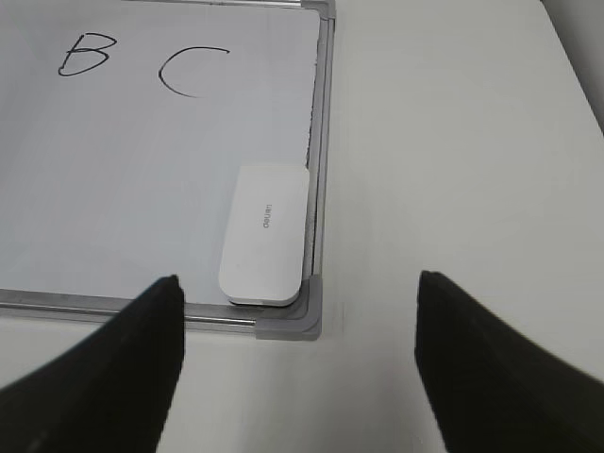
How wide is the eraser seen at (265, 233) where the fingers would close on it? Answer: roughly 6.6 cm
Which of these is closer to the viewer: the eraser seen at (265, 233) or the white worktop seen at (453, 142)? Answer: the eraser
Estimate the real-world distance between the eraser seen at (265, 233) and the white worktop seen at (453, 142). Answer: roughly 22.1 cm
